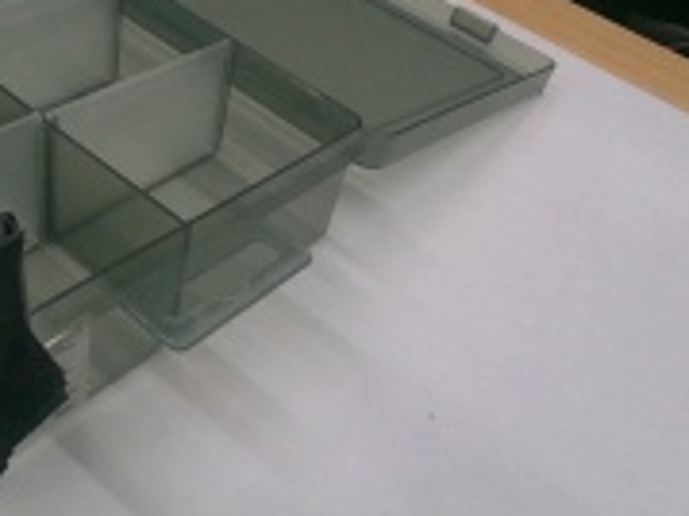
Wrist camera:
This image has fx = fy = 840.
Is the spot at (221, 209) nearer to the camera than the spot at (28, 248), or the other way round? the spot at (221, 209)
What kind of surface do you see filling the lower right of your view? It is a plain white surface, like a sheet of paper.
Verify: the spot at (294, 36) has smaller depth from the camera than the box located at (86, 198). Return a boolean. false
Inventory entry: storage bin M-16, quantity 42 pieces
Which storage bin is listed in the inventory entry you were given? Bin M-16
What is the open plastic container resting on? A white surface
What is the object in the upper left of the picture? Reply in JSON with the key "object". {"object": "clear grey plastic box with compartments"}
Estimate the true distance between the box located at (86, 198) and the spot at (117, 94). about 30 mm
